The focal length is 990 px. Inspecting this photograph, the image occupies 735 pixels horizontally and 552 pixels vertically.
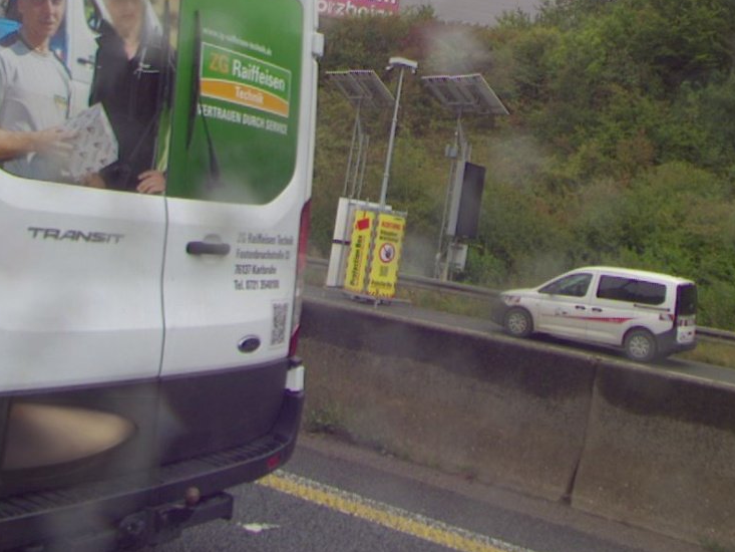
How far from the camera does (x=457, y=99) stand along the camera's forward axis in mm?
29163

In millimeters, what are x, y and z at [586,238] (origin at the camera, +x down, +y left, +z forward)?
(-1110, -6659, 30060)

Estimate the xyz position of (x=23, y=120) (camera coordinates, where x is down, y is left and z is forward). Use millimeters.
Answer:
(-398, 914, 2627)

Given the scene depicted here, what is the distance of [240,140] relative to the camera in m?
3.32

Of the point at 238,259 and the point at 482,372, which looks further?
the point at 482,372

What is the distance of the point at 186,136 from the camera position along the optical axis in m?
3.11

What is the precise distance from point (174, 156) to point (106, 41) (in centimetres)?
40

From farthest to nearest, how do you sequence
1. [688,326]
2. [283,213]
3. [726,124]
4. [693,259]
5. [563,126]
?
[563,126], [726,124], [693,259], [688,326], [283,213]

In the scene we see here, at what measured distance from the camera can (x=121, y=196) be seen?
2912mm

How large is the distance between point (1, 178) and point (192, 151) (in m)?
0.69

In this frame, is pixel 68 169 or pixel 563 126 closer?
pixel 68 169

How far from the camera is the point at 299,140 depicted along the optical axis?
12.1 feet

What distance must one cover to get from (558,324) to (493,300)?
4.35m

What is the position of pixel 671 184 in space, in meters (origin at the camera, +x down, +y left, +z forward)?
(-2.72, -9.36, 30.25)

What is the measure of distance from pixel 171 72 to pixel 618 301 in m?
18.8

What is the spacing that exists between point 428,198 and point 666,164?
746 cm

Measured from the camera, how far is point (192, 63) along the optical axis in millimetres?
3036

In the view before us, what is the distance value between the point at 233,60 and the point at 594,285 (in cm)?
1869

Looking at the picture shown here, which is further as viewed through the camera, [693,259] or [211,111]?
[693,259]

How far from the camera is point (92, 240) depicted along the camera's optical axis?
9.21 feet

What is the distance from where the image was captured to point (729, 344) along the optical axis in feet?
75.6

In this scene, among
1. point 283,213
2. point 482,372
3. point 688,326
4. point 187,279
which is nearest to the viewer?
point 187,279

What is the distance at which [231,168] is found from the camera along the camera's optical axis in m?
3.33
